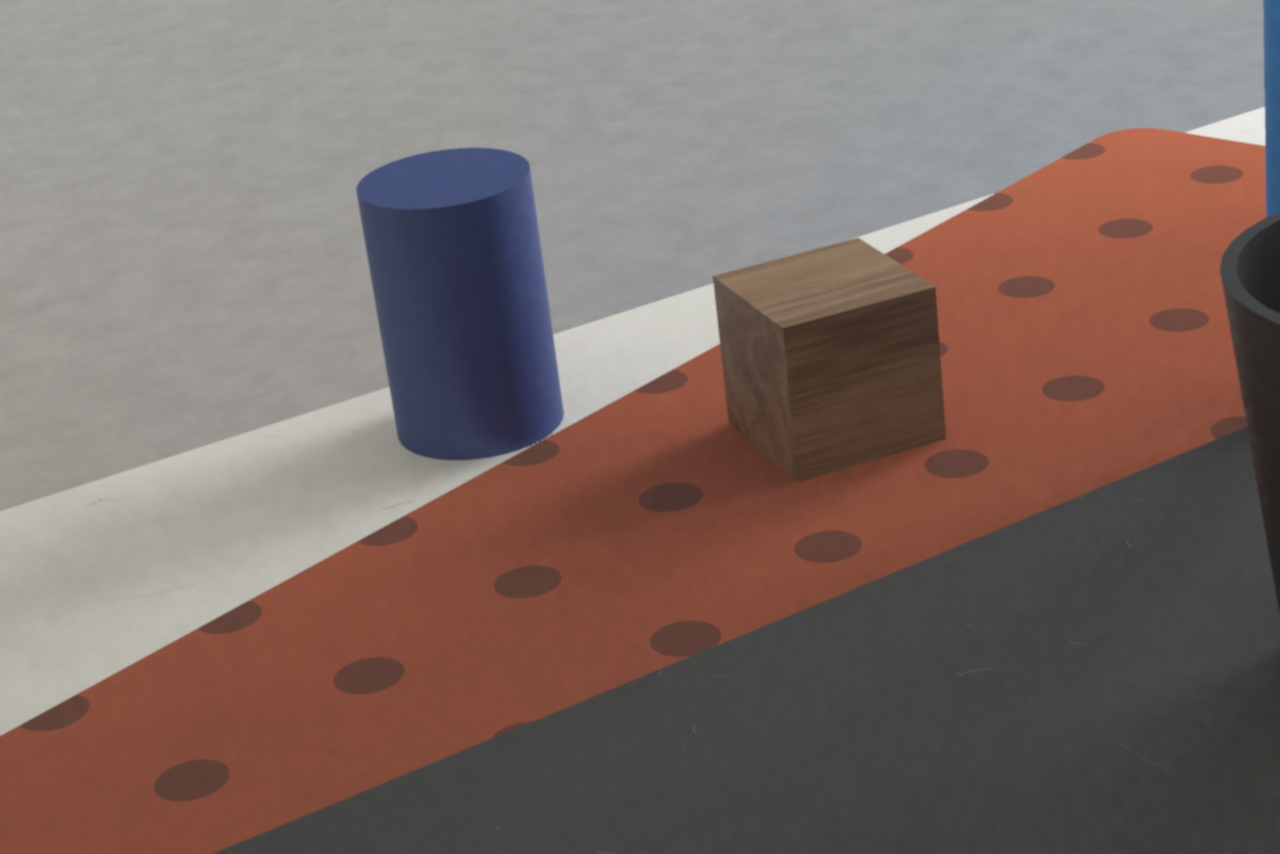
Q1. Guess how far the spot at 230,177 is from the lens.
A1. 380.2 centimetres or so.

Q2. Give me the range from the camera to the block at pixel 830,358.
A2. 64.5 centimetres.

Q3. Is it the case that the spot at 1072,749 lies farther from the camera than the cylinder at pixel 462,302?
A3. Nope.

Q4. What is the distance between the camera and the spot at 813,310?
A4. Around 64.4 centimetres.

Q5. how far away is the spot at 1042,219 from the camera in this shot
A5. 79.8 centimetres.

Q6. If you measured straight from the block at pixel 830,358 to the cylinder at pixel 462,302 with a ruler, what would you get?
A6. Around 9.8 centimetres, point to point.

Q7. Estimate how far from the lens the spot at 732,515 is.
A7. 64.2 centimetres.

